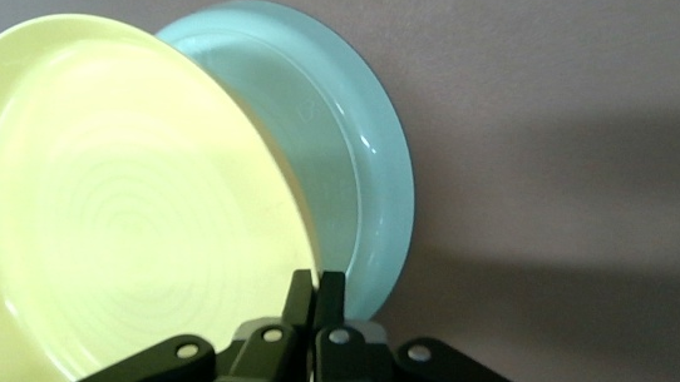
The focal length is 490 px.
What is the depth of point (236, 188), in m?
0.171
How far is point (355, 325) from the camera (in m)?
0.129
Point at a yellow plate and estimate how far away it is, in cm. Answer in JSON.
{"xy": [112, 201], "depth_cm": 19.8}
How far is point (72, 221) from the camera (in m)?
0.207
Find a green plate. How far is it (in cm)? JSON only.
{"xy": [351, 149], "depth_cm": 20.6}
